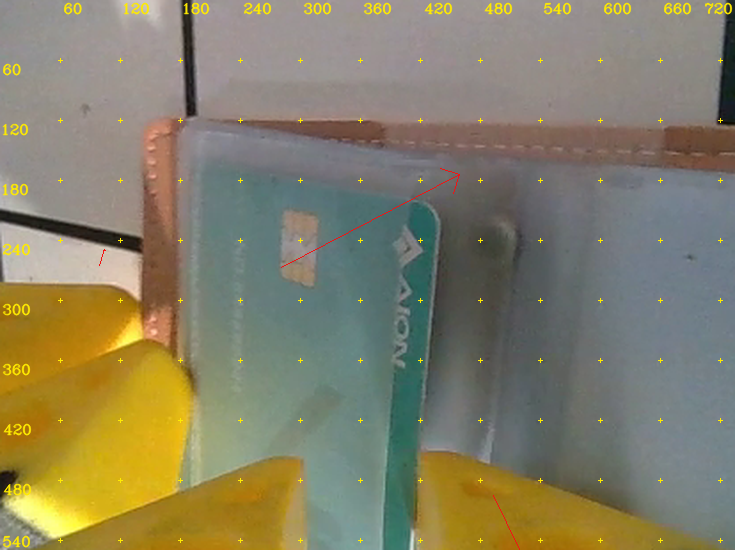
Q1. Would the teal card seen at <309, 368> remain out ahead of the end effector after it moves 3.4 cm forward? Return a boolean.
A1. false

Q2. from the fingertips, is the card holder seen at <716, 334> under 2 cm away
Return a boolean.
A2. false

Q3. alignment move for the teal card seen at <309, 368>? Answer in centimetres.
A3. left 0.7 / up 0.6

